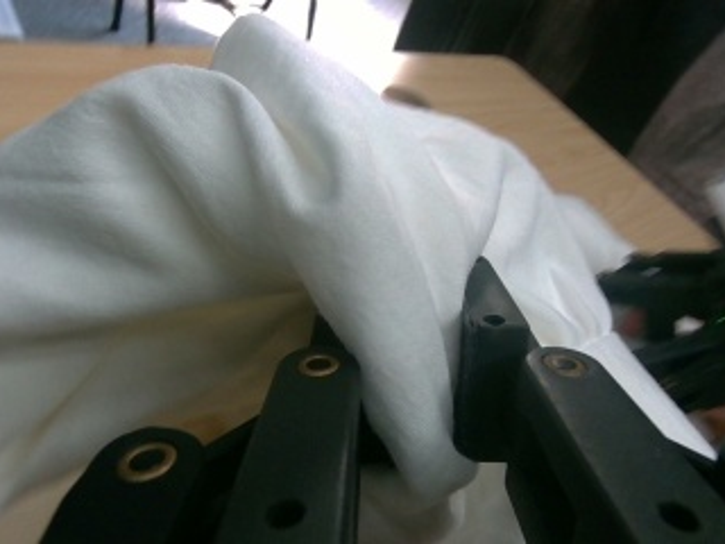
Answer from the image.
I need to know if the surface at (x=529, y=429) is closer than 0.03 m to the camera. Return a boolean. false
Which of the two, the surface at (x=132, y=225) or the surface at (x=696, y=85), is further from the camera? the surface at (x=696, y=85)
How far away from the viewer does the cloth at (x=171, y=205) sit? 0.083 m
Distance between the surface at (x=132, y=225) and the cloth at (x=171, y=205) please 0.007 m
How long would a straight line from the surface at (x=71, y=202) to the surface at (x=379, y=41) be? 1.965 m
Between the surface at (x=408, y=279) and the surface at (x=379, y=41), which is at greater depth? the surface at (x=379, y=41)
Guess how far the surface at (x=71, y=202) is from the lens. 0.079 m
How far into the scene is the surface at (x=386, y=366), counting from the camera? 0.076 m
